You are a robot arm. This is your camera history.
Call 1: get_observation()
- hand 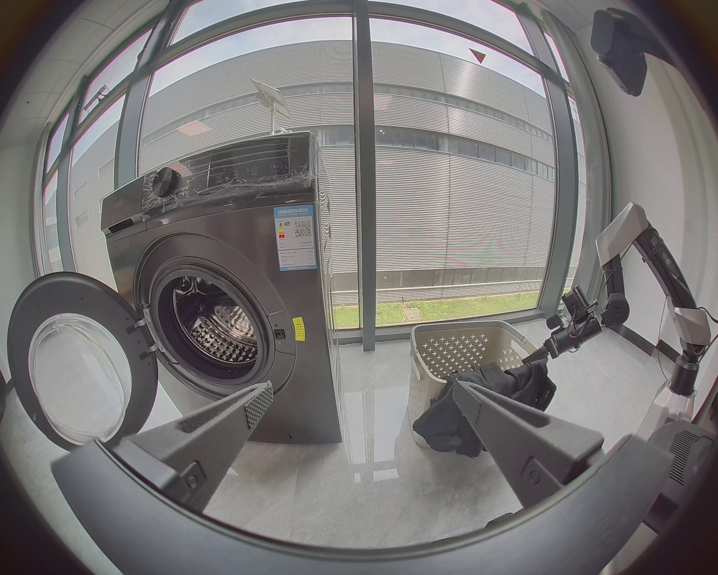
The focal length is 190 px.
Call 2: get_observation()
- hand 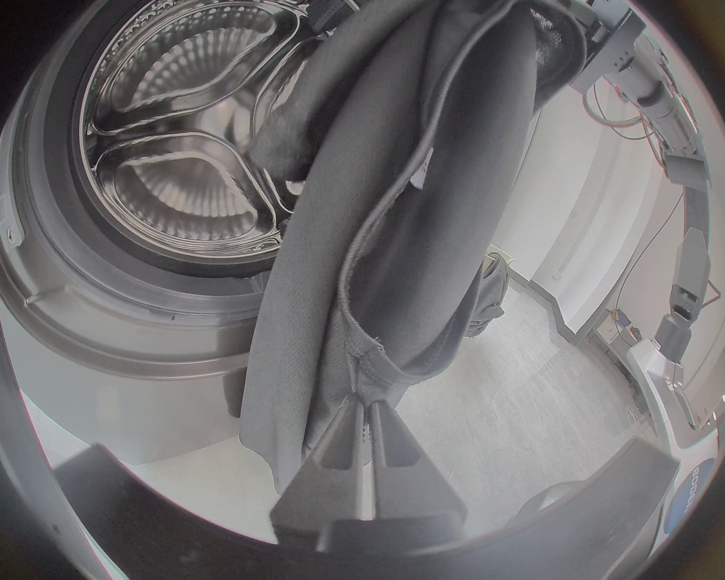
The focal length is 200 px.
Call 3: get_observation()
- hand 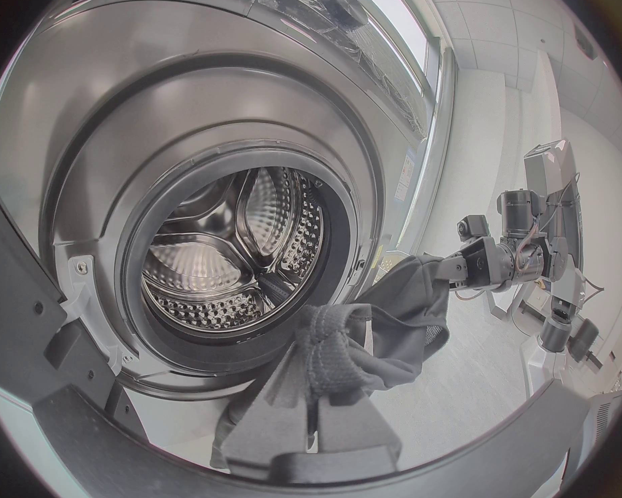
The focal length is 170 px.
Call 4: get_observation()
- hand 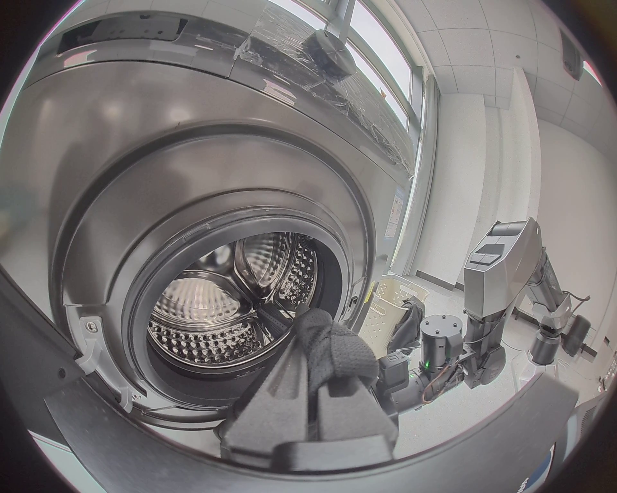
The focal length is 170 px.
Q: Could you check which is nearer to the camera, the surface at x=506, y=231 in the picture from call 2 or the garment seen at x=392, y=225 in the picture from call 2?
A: The garment seen at x=392, y=225 in the picture from call 2
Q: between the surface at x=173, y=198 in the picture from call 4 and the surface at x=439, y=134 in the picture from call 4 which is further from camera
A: The surface at x=439, y=134 in the picture from call 4
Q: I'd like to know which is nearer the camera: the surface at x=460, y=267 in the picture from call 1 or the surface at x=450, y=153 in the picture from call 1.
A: The surface at x=450, y=153 in the picture from call 1
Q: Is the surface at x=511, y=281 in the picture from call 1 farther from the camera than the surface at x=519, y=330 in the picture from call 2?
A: Yes
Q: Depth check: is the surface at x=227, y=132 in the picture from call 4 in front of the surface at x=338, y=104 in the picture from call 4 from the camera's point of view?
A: Yes
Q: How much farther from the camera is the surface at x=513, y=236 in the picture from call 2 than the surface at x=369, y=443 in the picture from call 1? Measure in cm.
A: 121.2 centimeters
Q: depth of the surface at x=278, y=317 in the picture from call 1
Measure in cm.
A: 37.1 centimeters
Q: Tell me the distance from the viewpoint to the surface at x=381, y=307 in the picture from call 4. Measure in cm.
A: 60.7 centimeters
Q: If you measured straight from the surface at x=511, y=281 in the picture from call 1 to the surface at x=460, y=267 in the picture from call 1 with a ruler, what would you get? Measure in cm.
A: 48.8 centimeters
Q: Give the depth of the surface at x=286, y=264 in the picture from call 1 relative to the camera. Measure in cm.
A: 33.0 centimeters
